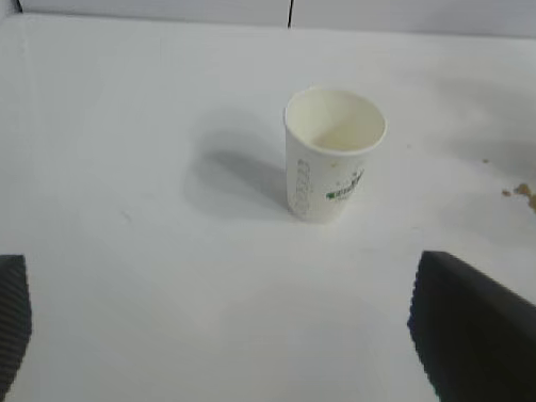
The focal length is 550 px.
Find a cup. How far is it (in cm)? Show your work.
Pixel: (334, 127)
Opposite edges: (288, 205), (350, 92)
Span in pixels = √((350 - 288)² + (205 - 92)²) = 129 px
Real span ≈ 12.1 cm
Depth = focal length × real span / span in pixels = 550 × 12.1 / 129 = 51.6 cm
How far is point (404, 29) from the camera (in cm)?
75.7
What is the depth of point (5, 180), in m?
0.547
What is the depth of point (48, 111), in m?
0.623
